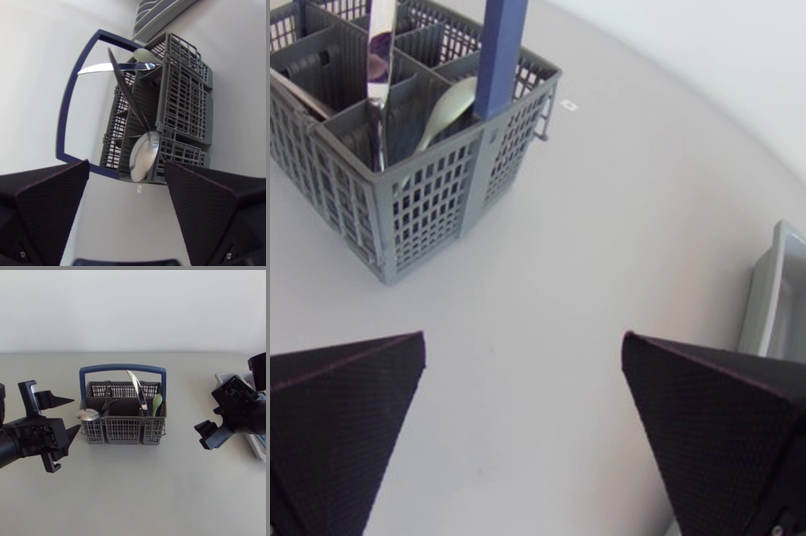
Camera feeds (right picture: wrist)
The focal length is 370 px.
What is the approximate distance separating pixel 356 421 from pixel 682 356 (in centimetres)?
7.4

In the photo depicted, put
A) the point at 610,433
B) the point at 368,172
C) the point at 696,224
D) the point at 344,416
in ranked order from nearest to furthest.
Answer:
the point at 344,416 < the point at 368,172 < the point at 610,433 < the point at 696,224

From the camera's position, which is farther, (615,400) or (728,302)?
(728,302)

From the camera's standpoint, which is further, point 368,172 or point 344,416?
point 368,172

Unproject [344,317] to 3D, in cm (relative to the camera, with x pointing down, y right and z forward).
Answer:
(3.4, -12.8, 22.0)

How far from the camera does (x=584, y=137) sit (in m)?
0.373

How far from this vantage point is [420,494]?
0.183 m

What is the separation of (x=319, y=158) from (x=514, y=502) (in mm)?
231

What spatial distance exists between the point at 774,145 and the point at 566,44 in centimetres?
38.8

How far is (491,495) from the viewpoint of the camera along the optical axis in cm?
19.5

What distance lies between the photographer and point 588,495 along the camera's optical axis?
0.689 ft

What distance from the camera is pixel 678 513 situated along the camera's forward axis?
7.5 cm

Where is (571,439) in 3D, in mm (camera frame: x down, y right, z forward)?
(114, 22, 226)

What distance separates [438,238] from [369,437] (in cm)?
17.5

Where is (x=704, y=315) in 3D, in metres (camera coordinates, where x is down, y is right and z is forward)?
(0.044, 0.149, 0.307)

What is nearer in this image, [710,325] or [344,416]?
[344,416]

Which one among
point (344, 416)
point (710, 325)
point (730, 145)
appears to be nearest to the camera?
point (344, 416)

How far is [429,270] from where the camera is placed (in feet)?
0.836

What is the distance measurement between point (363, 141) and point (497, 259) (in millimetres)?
130

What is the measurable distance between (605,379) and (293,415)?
23.0 centimetres

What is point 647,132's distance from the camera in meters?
0.415

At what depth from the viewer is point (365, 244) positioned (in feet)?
0.659

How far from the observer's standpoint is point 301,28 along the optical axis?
8.42 inches
